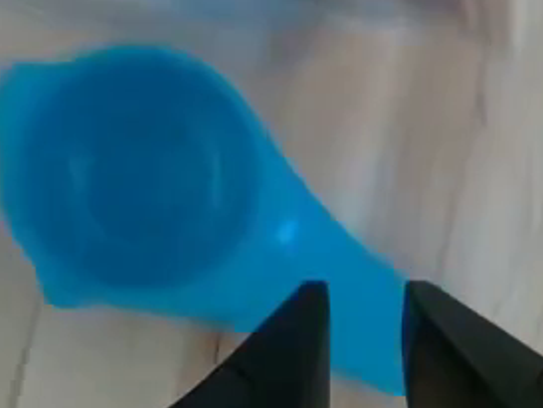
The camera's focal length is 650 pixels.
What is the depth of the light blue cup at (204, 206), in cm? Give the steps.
Real span ≈ 6.0 cm
Edges: (177, 312), (235, 93)
Apparent span = √((235 − 177)² + (312 − 93)²) = 227 px
Depth = focal length × real span ÷ apparent span = 650 × 6.0 ÷ 227 = 17.2 cm
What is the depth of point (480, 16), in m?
0.225
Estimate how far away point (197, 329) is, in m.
0.200
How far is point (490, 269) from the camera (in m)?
0.221
